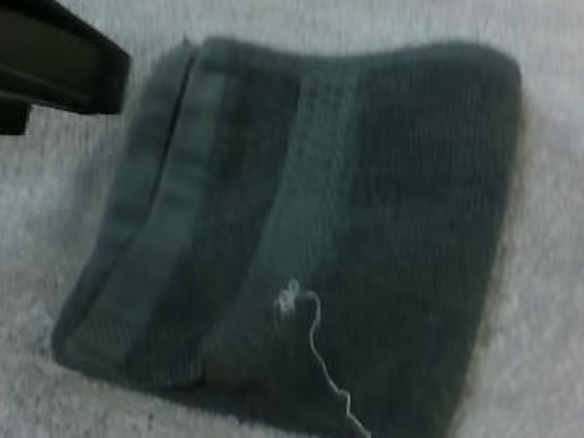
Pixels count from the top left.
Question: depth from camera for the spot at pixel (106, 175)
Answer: 16 inches

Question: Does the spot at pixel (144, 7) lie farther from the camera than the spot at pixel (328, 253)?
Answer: Yes

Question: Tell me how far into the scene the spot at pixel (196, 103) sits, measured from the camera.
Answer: 16 inches

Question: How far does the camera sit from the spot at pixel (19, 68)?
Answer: 13 inches

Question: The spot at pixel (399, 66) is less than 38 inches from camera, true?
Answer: Yes

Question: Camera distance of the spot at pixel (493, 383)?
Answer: 14 inches

